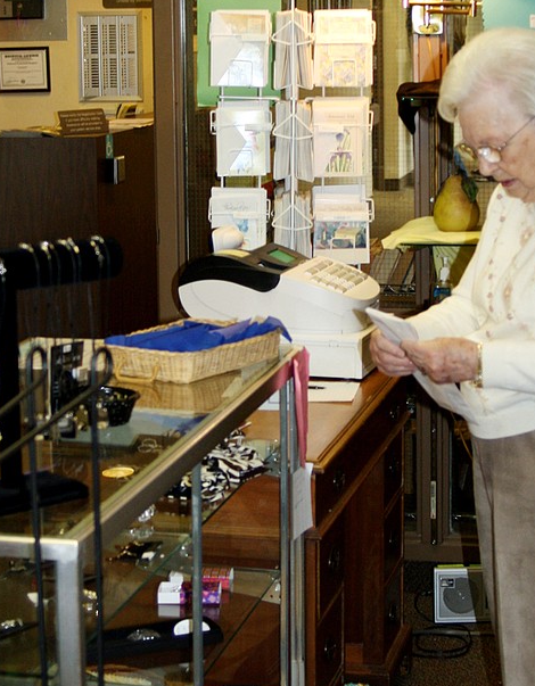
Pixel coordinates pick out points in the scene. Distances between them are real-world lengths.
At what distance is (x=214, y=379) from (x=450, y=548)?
2234 millimetres

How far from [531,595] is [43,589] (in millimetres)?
1062

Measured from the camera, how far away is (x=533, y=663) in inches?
93.9

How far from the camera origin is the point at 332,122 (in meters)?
3.89

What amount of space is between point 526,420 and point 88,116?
11.5 feet

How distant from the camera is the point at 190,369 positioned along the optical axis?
2146 mm

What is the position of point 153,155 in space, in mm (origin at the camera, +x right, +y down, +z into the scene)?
(-532, -874, 6360)

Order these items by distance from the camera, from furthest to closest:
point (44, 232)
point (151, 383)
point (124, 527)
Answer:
1. point (44, 232)
2. point (151, 383)
3. point (124, 527)

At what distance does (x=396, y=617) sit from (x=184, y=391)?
5.33 ft

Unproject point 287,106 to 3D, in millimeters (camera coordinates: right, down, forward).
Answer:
(57, -674, 3888)

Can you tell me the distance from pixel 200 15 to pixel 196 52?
0.37 feet

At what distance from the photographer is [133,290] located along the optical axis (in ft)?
19.4

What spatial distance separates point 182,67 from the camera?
4093mm

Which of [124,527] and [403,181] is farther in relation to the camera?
[403,181]

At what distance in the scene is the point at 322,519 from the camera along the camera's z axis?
2.60 metres

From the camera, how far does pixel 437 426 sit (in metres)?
4.19

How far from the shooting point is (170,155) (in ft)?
13.6

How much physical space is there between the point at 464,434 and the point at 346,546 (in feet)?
3.03

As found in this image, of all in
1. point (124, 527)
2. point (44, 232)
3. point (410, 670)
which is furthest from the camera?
point (44, 232)

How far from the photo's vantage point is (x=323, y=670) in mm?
2751

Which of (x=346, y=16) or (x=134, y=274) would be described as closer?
(x=346, y=16)

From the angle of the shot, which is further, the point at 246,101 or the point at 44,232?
the point at 44,232

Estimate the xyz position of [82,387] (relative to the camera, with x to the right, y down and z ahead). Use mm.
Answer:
(-241, 58, 1787)
